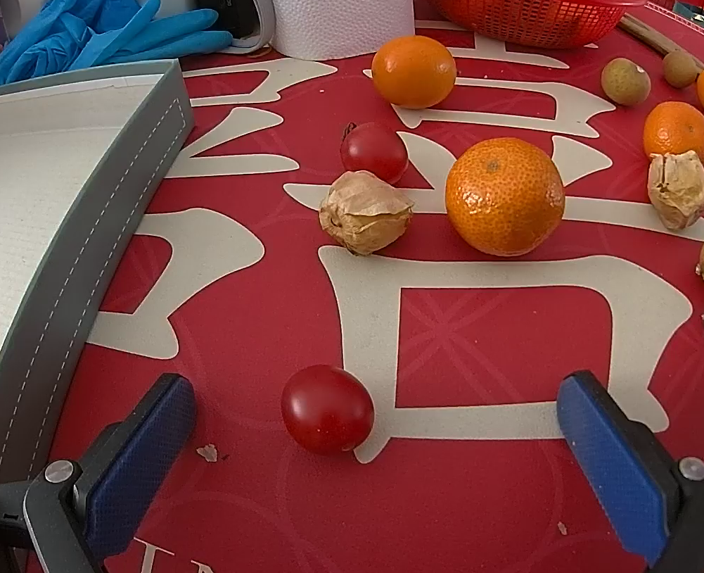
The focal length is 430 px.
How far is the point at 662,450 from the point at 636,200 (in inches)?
4.73

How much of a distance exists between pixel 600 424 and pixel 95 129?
241mm

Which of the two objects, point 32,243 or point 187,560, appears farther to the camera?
point 32,243

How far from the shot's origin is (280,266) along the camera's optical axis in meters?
0.140

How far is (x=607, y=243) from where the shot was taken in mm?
138

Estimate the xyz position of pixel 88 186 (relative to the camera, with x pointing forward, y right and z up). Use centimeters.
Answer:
(11.6, -8.4, 3.0)

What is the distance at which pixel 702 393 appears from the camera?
0.105 m

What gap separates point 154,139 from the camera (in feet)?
0.492

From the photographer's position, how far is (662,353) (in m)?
0.114

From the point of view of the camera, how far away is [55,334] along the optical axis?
0.356 ft

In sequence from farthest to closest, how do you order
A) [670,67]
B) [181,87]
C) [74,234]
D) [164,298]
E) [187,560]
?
1. [670,67]
2. [181,87]
3. [164,298]
4. [74,234]
5. [187,560]

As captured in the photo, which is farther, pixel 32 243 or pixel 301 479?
pixel 32 243

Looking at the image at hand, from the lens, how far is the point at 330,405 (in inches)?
3.82

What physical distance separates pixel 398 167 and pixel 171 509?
0.131m

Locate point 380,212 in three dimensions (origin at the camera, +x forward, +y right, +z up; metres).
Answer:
(0.121, 0.008, 0.021)

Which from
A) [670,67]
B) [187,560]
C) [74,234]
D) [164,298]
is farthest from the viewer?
[670,67]

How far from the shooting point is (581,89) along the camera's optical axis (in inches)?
7.54

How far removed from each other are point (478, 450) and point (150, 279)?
0.118m

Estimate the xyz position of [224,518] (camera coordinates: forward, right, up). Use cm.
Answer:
(9.9, -3.4, -6.1)

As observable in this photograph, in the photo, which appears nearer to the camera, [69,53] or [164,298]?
[164,298]

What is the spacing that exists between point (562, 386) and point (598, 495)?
0.112 feet

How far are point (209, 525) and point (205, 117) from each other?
17.2 cm

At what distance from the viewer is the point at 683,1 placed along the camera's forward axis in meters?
0.844
